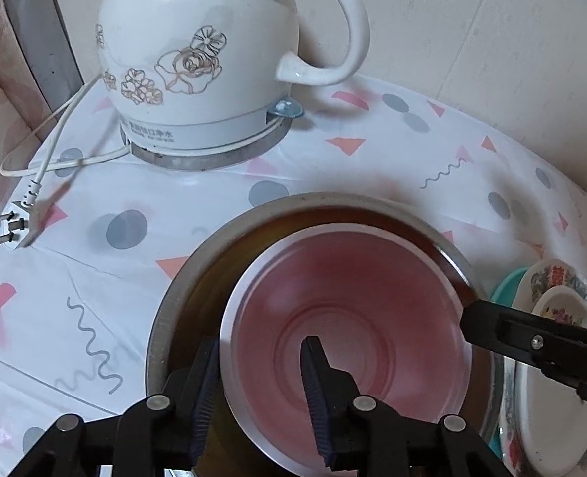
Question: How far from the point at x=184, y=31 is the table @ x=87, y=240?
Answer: 15.1cm

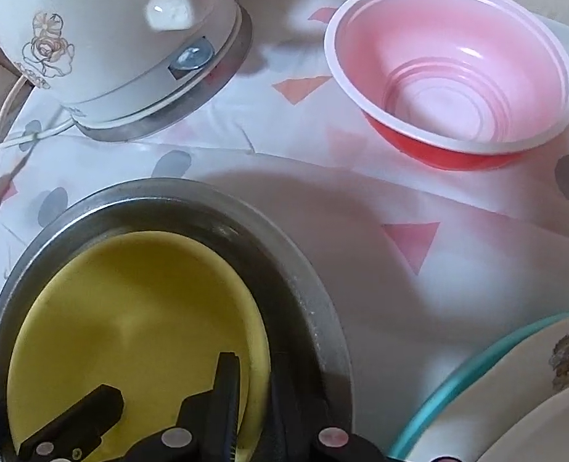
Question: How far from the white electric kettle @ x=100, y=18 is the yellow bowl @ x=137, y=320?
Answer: 15.0cm

